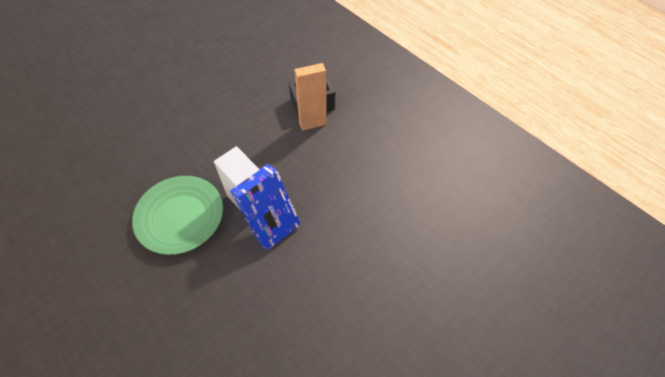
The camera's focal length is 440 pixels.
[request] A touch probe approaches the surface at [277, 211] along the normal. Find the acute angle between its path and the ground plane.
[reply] about 23 deg
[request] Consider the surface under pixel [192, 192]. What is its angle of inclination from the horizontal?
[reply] about 26 deg
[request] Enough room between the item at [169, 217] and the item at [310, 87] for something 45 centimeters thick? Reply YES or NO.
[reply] NO
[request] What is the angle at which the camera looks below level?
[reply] about 58 deg
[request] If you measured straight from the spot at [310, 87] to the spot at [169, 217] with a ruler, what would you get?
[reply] about 35 centimeters
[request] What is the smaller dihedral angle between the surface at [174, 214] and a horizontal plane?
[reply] about 0 deg
